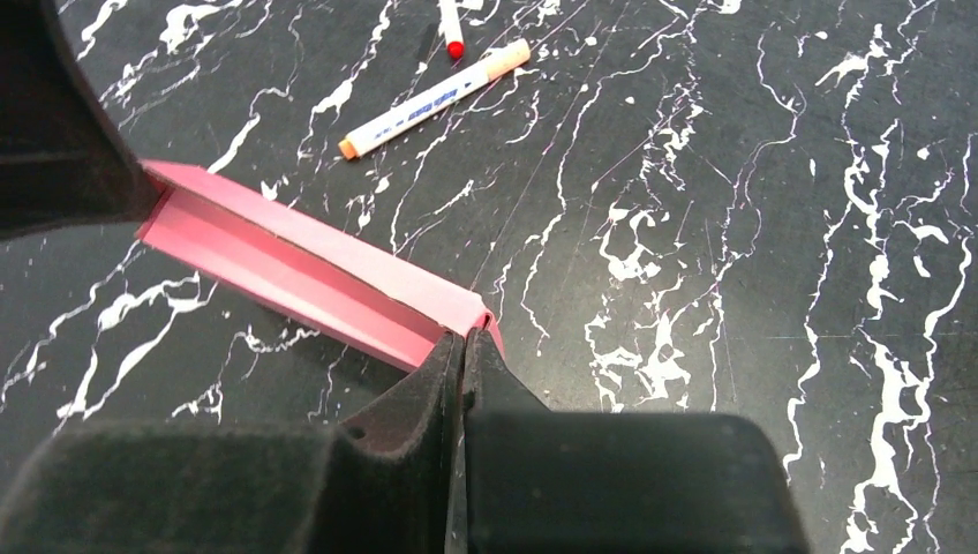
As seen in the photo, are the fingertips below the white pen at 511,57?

yes

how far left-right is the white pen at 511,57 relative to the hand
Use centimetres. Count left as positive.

-2.3

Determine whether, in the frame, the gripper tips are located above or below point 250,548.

above

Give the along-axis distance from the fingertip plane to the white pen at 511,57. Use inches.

7.9

